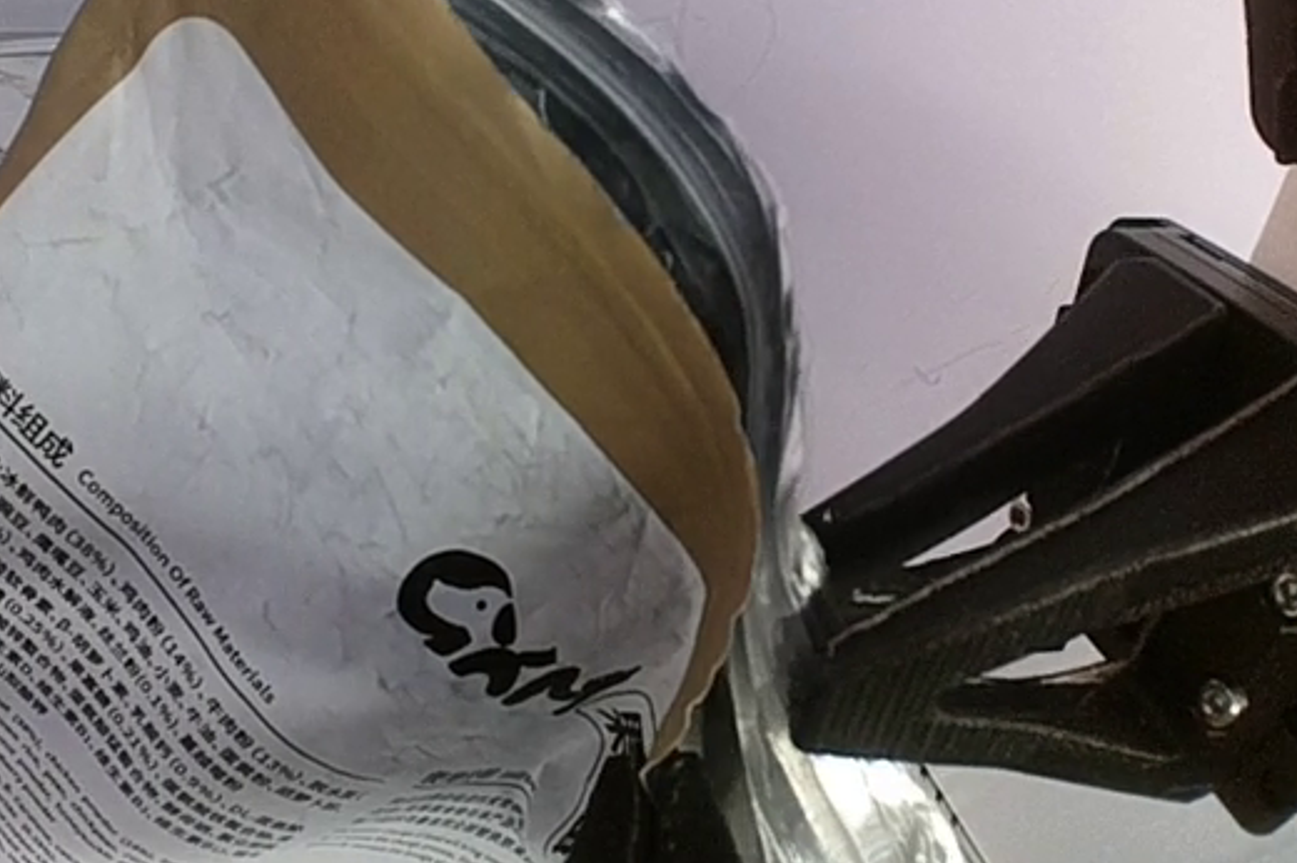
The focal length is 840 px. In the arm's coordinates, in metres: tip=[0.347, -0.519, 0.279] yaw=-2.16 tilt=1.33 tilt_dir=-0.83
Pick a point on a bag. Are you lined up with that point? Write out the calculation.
Bag: at (285, 462)
Where the gripper would land if lowered vertically: (341, 856)
Gap right in the picture ≈ -0.052 m
Gap up in the picture ≈ 0.026 m
Picture right, in the arm's axes = (cos(yaw), sin(yaw)) = (cos(-2.16), sin(-2.16)) = (-0.556, -0.831)
Picture up, in the arm's axes = (-sin(yaw), cos(yaw)) = (0.831, -0.556)
Move = gap right * picture right + gap up * picture up = -0.052 * (-0.556, -0.831) + 0.026 * (0.831, -0.556) = (0.051, 0.029) m
Goal = tip + move = (0.347, -0.519) + (0.051, 0.029) = (0.398, -0.490) m
Distance to move = sqrt(0.051^2 + 0.029^2) = 0.059 m
Lined up (within 0.02 m)? 0.059 >= 0.02, so no
